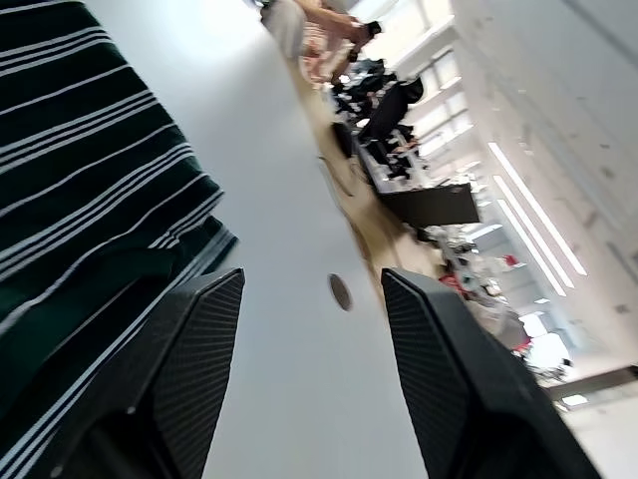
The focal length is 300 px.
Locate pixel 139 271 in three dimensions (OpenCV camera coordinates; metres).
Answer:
(-0.092, 0.007, 0.157)

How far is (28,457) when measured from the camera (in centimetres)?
10.0

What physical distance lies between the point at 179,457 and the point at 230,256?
18.5 centimetres

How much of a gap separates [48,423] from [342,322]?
0.26 meters

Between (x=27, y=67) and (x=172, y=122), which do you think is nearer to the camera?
(x=27, y=67)

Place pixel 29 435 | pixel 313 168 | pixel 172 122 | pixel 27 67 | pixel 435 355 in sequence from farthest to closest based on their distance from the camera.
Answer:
pixel 313 168
pixel 172 122
pixel 27 67
pixel 29 435
pixel 435 355

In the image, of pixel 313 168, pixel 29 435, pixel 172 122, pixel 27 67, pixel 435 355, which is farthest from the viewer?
pixel 313 168

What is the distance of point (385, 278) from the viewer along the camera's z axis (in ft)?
0.32

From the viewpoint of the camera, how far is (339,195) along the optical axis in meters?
0.55

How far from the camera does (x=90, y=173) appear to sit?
153 millimetres

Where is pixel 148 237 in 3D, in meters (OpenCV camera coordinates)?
(-0.095, -0.012, 0.171)

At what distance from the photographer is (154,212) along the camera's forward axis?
0.18 metres

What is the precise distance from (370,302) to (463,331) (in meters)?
0.36

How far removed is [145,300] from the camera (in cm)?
15.5

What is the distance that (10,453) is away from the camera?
0.318ft

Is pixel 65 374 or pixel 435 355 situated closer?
pixel 435 355

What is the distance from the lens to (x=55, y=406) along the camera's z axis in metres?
0.11

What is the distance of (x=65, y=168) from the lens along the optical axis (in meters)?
0.14

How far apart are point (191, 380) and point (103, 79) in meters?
0.20

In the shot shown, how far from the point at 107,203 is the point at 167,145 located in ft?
0.20

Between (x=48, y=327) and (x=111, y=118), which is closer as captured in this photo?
(x=48, y=327)

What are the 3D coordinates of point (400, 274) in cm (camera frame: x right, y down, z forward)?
(2.5, 0.5, 8.9)
